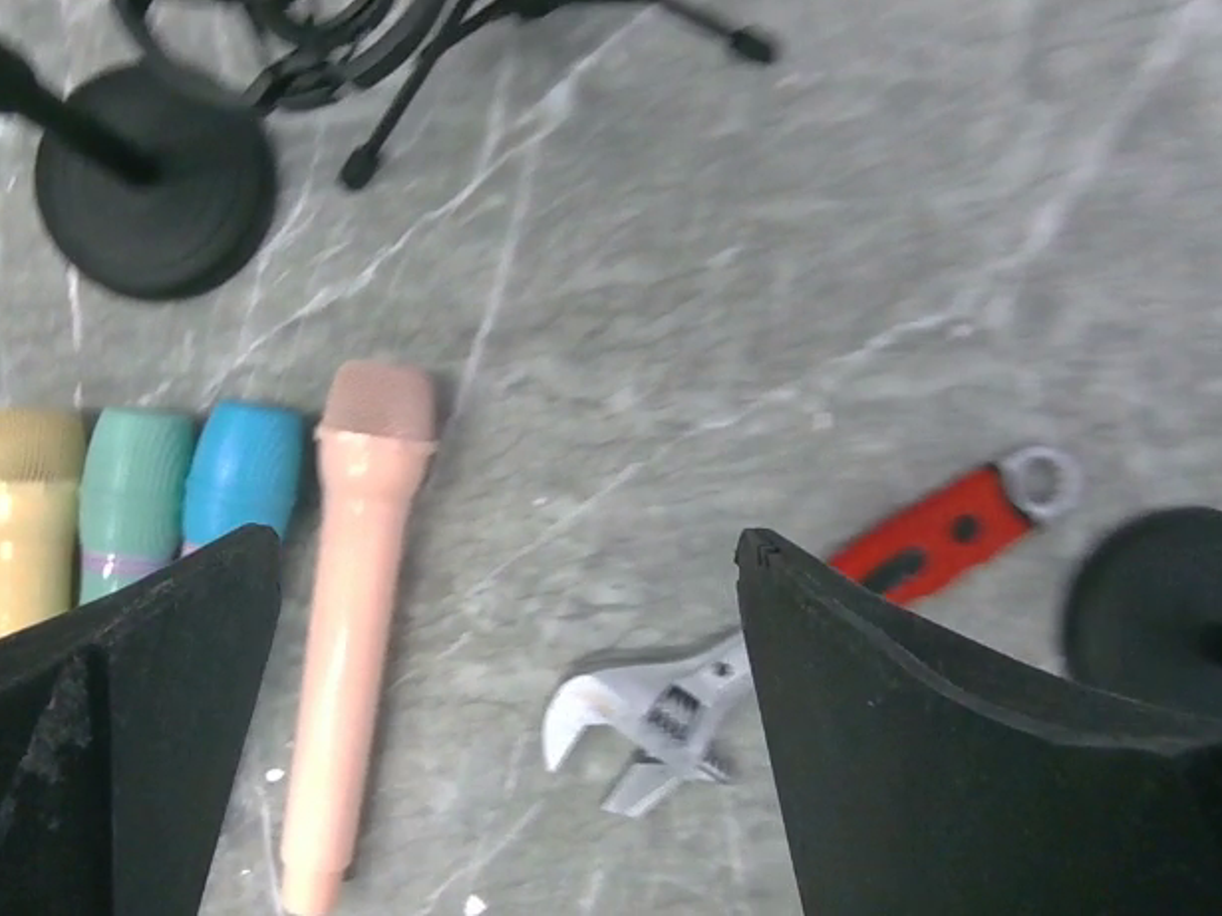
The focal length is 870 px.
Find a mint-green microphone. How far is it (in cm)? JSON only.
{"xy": [144, 438], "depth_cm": 35.6}
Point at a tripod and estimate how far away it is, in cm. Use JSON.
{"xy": [523, 2], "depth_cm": 37.0}
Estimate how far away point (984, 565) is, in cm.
37.3
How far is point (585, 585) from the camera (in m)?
0.382
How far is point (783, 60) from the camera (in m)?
0.385
